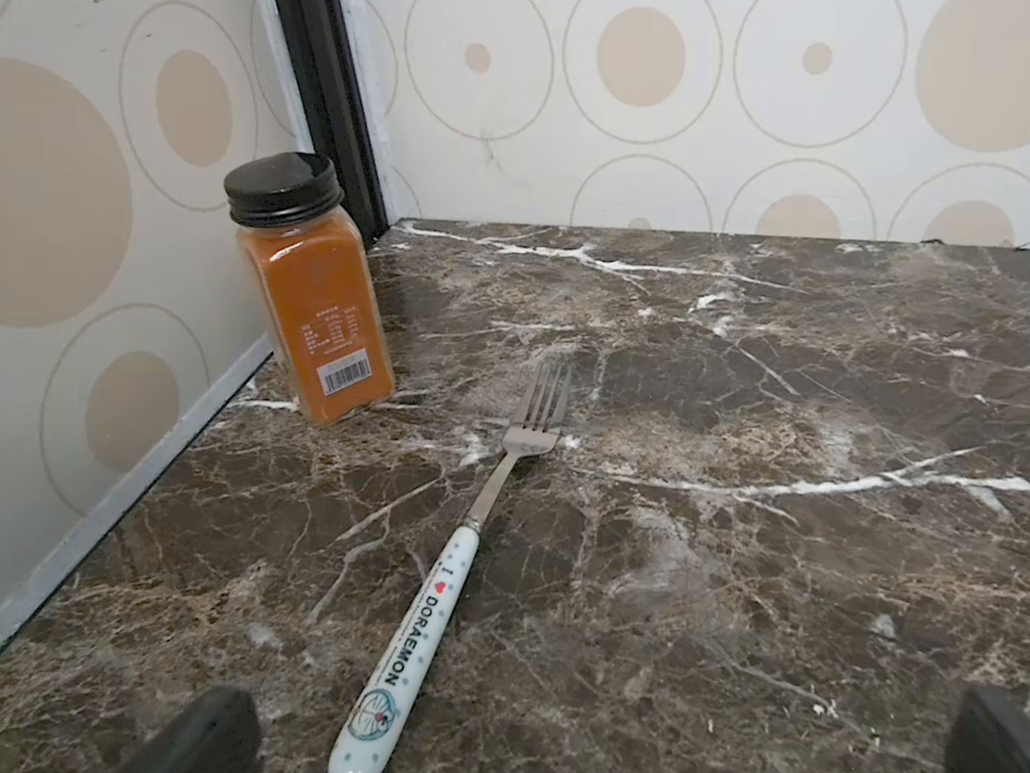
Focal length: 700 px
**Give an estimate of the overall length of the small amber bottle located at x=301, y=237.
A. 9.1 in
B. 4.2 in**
B. 4.2 in

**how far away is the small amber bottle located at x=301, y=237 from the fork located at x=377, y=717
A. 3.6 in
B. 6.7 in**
B. 6.7 in

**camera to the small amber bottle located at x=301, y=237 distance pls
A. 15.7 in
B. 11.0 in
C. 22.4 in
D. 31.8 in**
B. 11.0 in

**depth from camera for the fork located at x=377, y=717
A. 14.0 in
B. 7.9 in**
B. 7.9 in

